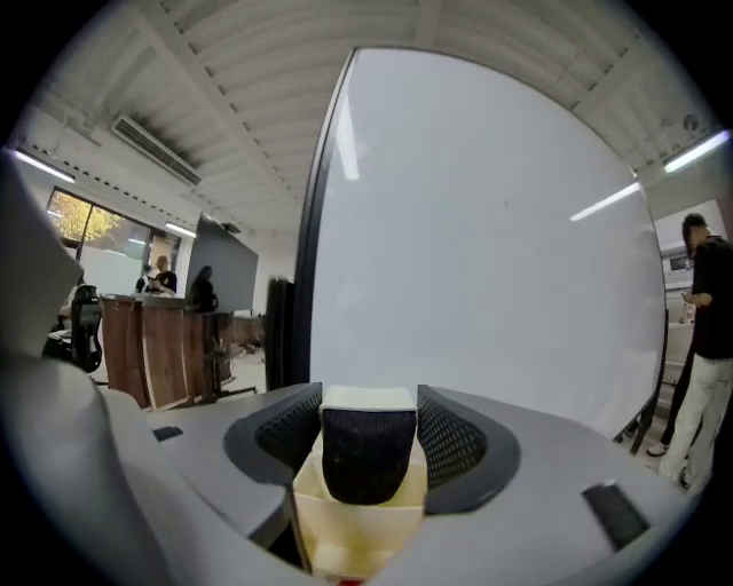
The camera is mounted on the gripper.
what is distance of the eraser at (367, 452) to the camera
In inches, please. About 3.2in
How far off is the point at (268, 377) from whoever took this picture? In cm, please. About 14.2cm
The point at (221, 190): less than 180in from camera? Yes
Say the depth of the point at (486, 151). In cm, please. About 15.5cm
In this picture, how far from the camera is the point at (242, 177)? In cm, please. About 199.3cm
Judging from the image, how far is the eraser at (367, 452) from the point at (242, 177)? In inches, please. About 130.4in
